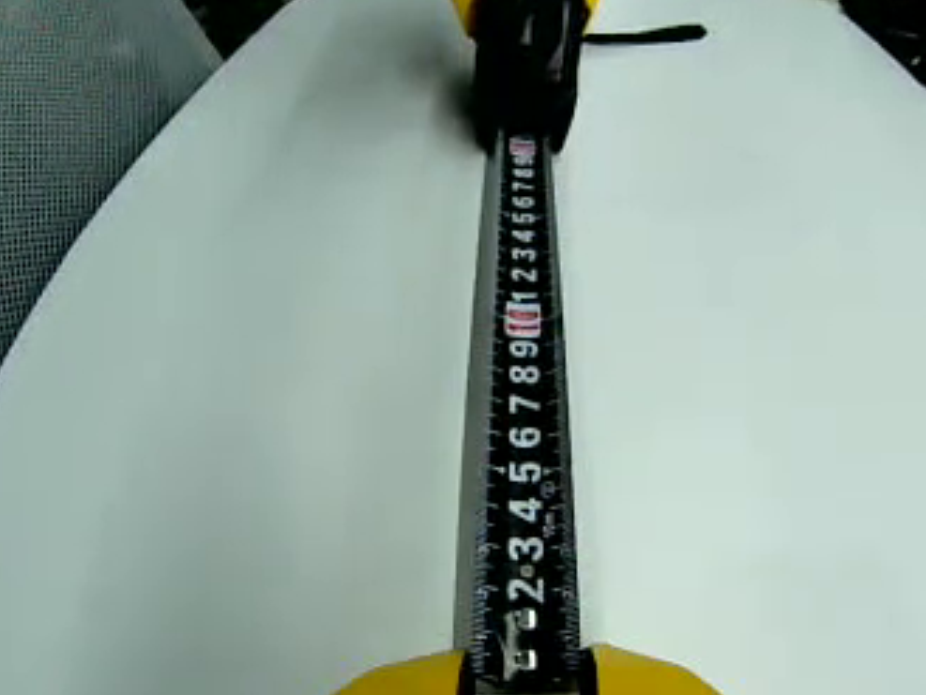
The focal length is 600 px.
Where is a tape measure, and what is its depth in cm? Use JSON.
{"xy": [524, 555], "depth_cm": 13.0}
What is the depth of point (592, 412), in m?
0.168
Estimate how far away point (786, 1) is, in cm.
48.3
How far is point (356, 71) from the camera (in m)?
0.303
